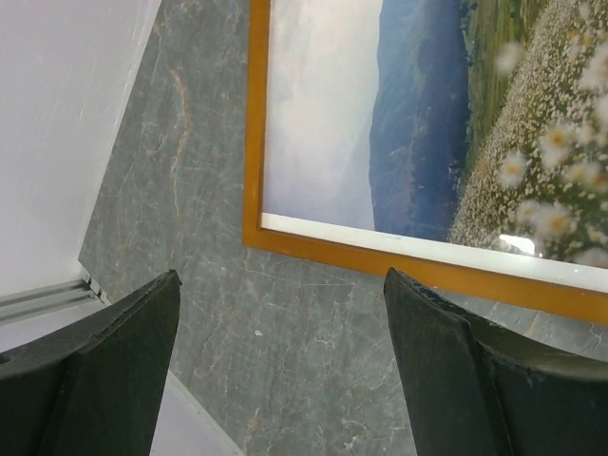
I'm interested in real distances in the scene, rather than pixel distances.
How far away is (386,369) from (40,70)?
486 mm

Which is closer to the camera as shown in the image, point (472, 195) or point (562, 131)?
point (562, 131)

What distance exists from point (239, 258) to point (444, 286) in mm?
227

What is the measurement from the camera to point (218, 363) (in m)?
0.504

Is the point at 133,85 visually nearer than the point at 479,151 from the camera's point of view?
No

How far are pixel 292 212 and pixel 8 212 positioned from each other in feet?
1.235

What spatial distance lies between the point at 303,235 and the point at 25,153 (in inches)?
14.12

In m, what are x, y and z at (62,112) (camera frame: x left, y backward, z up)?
(0.296, -0.490, 0.141)

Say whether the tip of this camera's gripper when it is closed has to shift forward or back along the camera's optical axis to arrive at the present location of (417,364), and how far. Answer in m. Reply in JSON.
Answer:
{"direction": "back", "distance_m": 0.033}

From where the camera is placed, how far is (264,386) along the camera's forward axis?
47.0 centimetres

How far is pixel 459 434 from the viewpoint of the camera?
8.9cm

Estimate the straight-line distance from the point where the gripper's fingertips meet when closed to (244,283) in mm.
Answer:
329

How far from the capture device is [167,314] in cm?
13.0

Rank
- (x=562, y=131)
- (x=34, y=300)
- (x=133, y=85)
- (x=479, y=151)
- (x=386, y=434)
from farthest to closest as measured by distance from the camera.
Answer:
(x=34, y=300) → (x=133, y=85) → (x=386, y=434) → (x=479, y=151) → (x=562, y=131)

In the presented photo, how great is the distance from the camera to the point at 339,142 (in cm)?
38.6

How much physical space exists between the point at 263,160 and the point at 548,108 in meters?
0.255

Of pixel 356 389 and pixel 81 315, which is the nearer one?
pixel 356 389

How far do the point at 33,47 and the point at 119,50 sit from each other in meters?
0.098

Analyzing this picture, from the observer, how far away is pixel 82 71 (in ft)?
1.577

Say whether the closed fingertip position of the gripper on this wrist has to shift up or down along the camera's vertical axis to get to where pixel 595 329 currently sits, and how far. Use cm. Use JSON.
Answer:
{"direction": "down", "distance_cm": 5.5}

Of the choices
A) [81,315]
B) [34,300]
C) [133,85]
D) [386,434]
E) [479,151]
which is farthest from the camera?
[81,315]

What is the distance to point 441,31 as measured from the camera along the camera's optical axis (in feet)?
1.076

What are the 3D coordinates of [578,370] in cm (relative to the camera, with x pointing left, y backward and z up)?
(-4.3, -6.5, -2.2)

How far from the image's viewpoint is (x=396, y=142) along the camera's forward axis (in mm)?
357

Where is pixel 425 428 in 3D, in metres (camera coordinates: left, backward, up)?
(-0.032, -0.111, -0.054)

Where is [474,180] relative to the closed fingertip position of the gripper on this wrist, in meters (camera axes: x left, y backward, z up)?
(-0.141, -0.179, 0.057)

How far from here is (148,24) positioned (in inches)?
19.67
